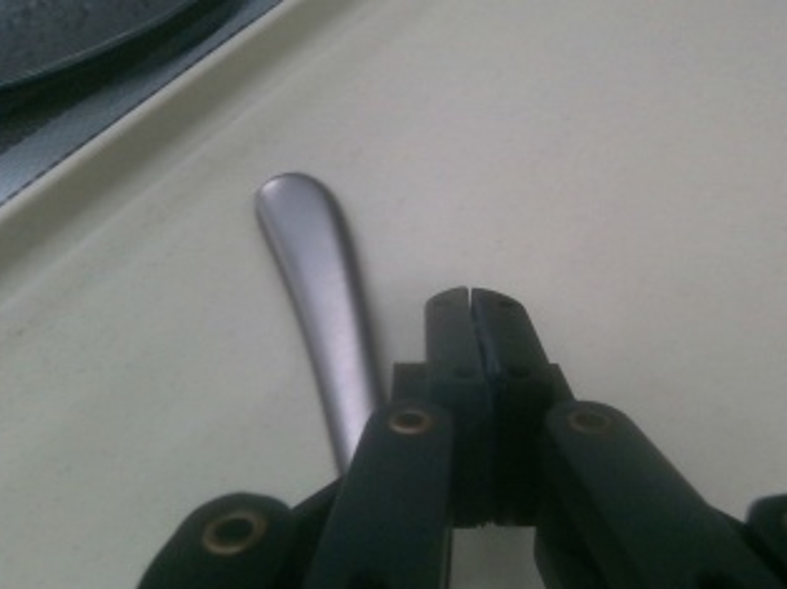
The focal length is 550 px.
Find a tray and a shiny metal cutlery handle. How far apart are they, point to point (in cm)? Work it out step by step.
Tray: pixel (657, 169), depth ≈ 14.0 cm
Shiny metal cutlery handle: pixel (299, 214), depth ≈ 12.7 cm
Offset across the image ≈ 9.1 cm
Depth offset = 14.0 − 12.7 = 1.3 cm
Total distance = √(offset across the image² + depth offset²) = √(9.1² + 1.3²) = 9.2 cm
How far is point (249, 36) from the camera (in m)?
0.133
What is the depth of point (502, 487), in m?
0.078
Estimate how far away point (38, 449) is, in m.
0.107
